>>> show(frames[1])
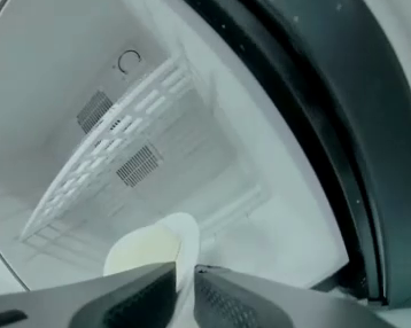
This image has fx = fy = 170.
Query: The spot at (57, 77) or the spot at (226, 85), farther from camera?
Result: Farther: the spot at (57, 77)
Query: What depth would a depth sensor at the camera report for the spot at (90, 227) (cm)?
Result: It's roughly 30.8 cm from the lens.
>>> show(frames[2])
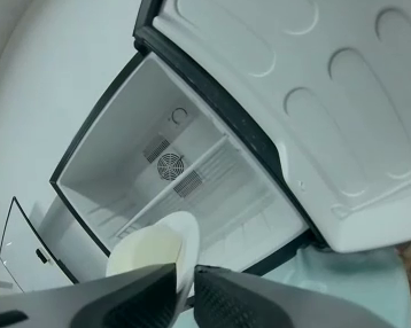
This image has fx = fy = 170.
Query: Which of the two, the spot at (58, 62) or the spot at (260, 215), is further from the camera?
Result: The farther one is the spot at (58, 62).
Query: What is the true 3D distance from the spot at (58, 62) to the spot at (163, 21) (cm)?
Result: About 110.5 cm, straight-line.
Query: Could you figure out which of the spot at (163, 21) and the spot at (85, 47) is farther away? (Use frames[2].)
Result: The spot at (85, 47).
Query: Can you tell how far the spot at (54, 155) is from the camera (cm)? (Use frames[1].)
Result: 30.9 cm from the camera.
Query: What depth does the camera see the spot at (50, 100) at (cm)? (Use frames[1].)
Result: Depth: 24.0 cm.
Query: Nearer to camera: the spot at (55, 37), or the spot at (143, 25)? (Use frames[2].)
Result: Pretty sure it's the spot at (143, 25).
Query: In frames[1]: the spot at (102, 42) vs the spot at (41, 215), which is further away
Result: The spot at (102, 42) lies farther out.
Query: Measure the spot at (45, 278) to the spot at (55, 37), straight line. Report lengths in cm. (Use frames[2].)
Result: approx 173.9 cm
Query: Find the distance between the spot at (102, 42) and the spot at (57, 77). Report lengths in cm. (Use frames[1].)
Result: Best guess: 9.7 cm.
